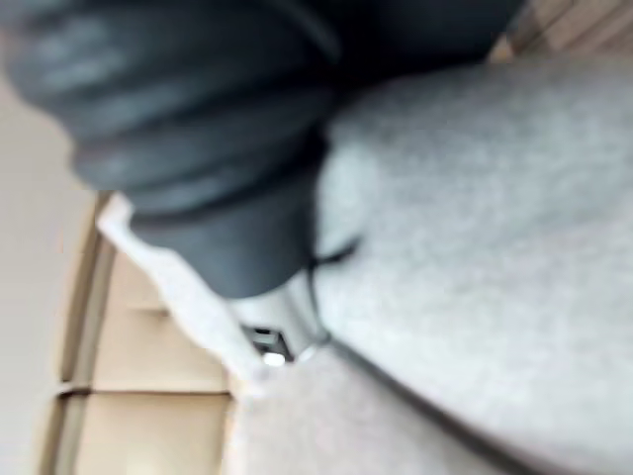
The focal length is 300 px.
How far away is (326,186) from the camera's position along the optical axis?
6.7 cm

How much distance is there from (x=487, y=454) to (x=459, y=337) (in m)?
0.03

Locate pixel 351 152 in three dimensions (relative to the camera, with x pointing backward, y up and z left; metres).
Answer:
(-0.065, 0.021, -0.009)

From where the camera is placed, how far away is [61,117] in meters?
0.05

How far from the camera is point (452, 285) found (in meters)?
0.06

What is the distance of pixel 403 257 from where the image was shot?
0.07 m

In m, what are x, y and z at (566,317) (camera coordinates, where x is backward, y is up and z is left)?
(-0.055, -0.013, -0.048)

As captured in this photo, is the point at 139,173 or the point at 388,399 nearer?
the point at 139,173

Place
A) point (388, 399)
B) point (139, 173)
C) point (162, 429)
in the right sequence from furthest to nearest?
point (162, 429)
point (388, 399)
point (139, 173)

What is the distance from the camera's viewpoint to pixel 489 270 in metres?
0.06

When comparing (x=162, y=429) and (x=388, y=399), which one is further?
(x=162, y=429)

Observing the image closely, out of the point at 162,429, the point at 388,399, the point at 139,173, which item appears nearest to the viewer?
the point at 139,173

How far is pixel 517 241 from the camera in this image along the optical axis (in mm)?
59

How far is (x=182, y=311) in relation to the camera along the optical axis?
9.2 centimetres

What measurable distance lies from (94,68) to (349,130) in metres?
0.04

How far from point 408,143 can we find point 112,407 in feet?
3.39

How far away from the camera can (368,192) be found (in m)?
0.07

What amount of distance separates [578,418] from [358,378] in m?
0.04

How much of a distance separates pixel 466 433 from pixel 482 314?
28 mm

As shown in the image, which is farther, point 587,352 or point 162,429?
point 162,429

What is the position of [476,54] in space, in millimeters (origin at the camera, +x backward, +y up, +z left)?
(-64, 42, -36)

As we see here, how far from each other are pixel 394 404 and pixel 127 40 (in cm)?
8.6

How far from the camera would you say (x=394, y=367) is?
7.2 cm
